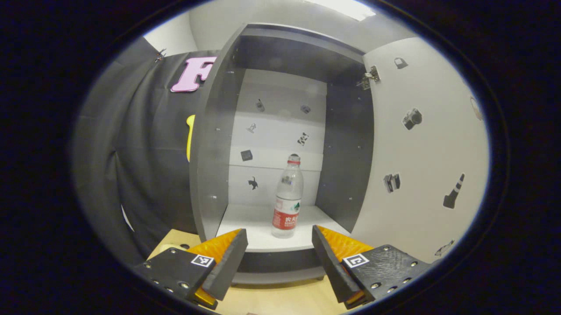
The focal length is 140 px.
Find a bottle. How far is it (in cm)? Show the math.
Location: (288, 199)
Edges: (275, 194), (301, 197)
Size in pixels = sqrt((301 - 275)^2 + (197 - 194)^2) = 26 px
Actual size: about 5.9 cm
Depth = focal length * actual size / size in pixels = 140 * 5.9 / 26 = 31.8 cm
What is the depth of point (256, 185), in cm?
49.5
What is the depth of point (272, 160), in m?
0.504
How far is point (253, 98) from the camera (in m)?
0.489
